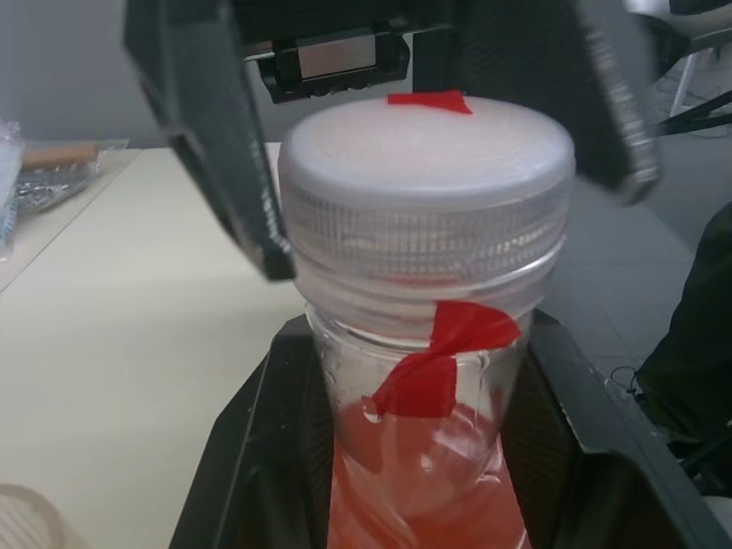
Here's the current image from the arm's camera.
Farther one, pixel (341,261) or pixel (445,504)? Answer: Pixel (445,504)
Between pixel (373,325) and pixel (706,45), what's closest to the camera? Answer: Pixel (373,325)
How far into the scene is pixel (498,405), counting from the camera in centimetres? Answer: 6.7 cm
what's the real distance pixel (498,405) to pixel (17,169)
Measure in centimetres. Answer: 50.8 cm
